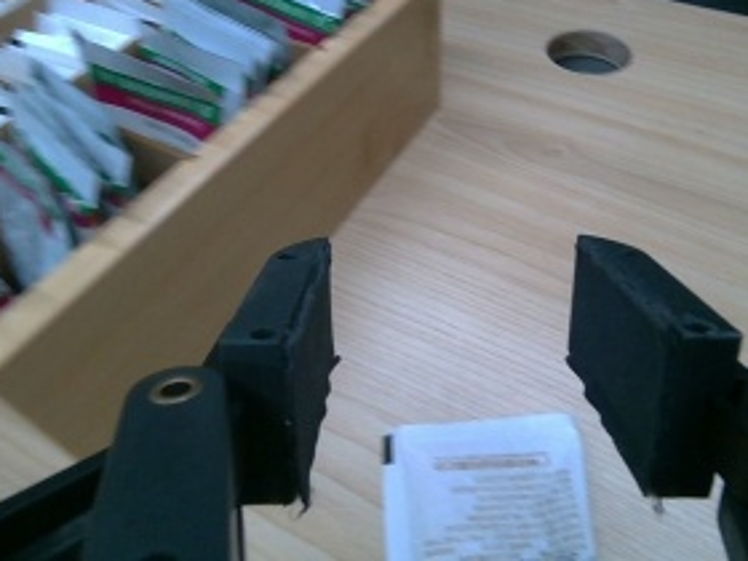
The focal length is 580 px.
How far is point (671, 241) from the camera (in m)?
0.246
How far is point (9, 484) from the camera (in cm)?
18.6
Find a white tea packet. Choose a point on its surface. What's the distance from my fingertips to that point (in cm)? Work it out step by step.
Where the fingertips would meet: at (450, 284), depth ≈ 11.2 cm
White tea packet: at (487, 487), depth ≈ 18.2 cm
Forward = object depth − fingertip depth = 18.2 − 11.2 = 7.0 cm
Right of the fingertips ≈ 1.7 cm
Down from the fingertips ≈ 6.9 cm
Distance = √(forward² + right² + down²) = √(7.0² + 1.7² + 6.9²) = 10.0 cm
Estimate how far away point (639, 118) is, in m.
0.301
